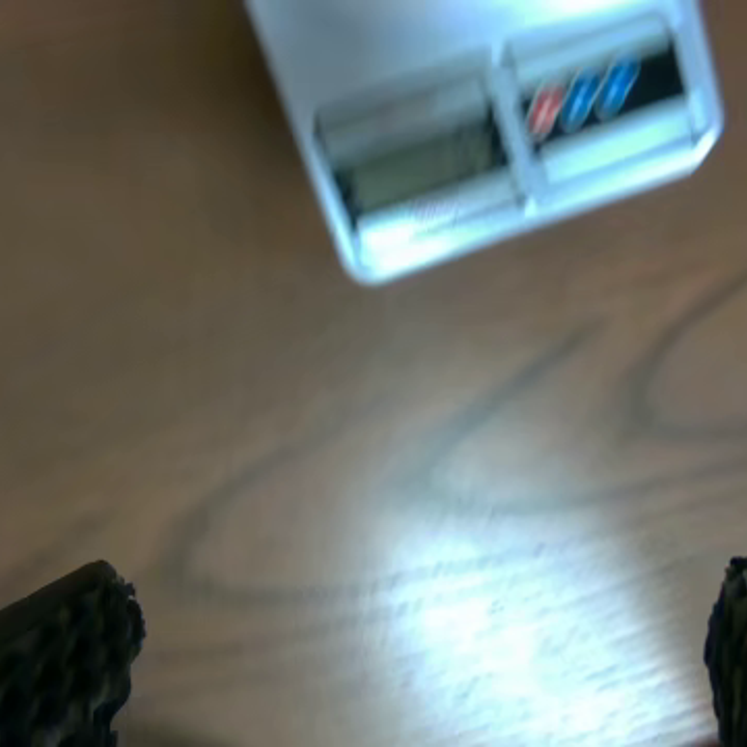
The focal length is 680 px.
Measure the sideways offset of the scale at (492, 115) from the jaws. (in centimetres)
About 2.3cm right, I think.
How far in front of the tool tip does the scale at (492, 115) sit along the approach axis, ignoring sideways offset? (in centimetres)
19.5cm.
